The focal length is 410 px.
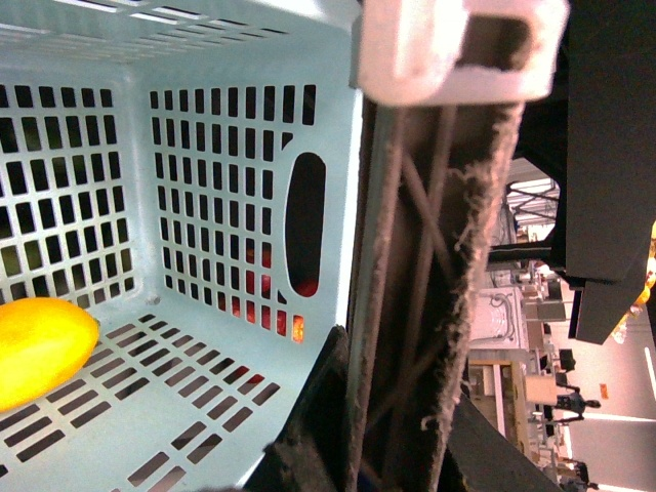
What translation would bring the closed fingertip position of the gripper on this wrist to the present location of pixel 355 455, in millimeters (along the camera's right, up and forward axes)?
(-5, -10, -38)

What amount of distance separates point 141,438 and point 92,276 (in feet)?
0.456

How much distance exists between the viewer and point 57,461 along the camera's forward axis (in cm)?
23.4

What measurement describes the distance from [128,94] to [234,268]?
0.150m

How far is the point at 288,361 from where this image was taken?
0.978ft

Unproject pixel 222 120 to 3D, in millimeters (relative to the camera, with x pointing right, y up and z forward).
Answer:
(-70, 87, 272)

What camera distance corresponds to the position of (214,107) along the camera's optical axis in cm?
27.5

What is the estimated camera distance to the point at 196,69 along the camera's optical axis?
0.266m

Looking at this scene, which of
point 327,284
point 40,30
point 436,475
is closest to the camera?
point 436,475

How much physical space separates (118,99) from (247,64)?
0.118m

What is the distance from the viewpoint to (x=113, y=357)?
12.04 inches

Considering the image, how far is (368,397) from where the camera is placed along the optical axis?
0.064m

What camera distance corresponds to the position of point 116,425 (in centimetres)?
25.7

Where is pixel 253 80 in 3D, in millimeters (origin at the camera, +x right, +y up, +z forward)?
(-45, 104, 248)

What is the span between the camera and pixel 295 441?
67 millimetres

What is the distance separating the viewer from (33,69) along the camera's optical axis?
0.827 ft

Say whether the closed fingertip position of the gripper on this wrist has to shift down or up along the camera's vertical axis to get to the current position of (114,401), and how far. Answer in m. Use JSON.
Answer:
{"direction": "down", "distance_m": 0.080}

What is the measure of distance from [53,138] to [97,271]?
0.106 m

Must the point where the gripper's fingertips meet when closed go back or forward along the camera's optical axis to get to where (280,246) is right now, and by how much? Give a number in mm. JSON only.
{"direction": "forward", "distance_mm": 177}

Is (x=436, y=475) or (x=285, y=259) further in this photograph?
(x=285, y=259)

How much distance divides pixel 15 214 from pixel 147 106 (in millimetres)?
116

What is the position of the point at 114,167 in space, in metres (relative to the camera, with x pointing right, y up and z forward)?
(-0.163, 0.064, 0.312)

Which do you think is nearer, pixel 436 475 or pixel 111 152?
pixel 436 475

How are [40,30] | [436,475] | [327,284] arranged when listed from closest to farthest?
[436,475], [40,30], [327,284]

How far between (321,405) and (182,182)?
10.86 inches

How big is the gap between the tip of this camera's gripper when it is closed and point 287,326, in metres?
0.199

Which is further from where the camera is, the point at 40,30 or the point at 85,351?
the point at 85,351
